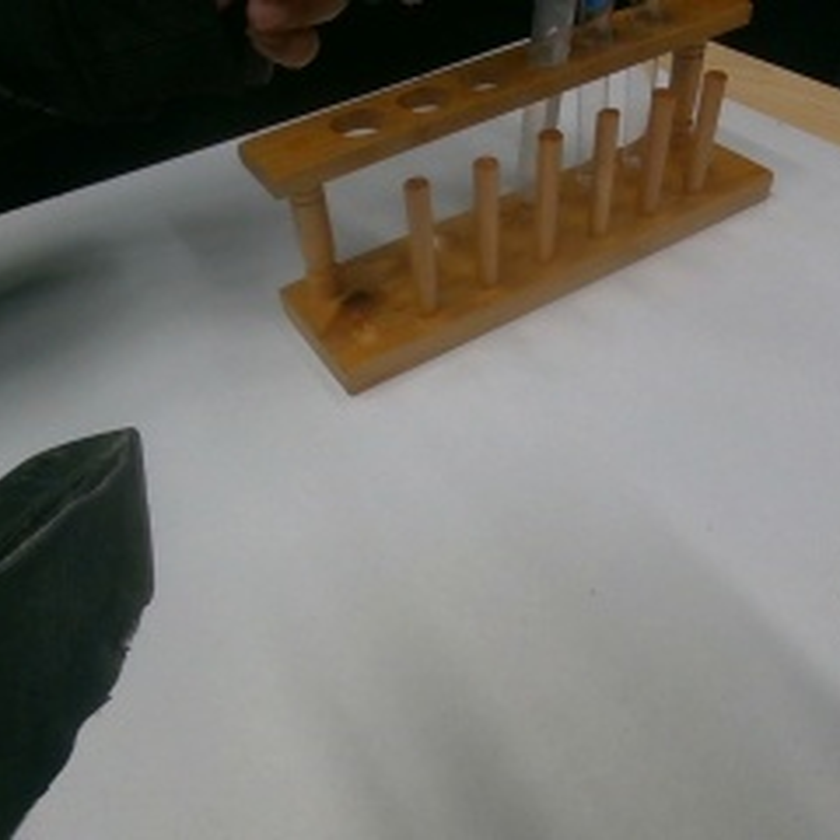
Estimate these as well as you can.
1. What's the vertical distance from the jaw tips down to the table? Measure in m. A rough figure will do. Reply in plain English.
The drop is 0.13 metres.
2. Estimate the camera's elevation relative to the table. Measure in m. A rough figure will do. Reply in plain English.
The camera is at 0.21 metres.
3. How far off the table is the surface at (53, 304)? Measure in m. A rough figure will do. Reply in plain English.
Its height is 0.00 metres.
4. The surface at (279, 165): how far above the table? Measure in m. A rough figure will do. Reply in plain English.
Its height is 0.08 metres.
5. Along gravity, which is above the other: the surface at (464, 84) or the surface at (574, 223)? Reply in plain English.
It's the surface at (464, 84).
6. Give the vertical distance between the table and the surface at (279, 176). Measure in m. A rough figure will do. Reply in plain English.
It's 0.08 metres up.
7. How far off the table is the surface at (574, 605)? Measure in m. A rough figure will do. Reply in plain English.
It's 0.00 metres up.
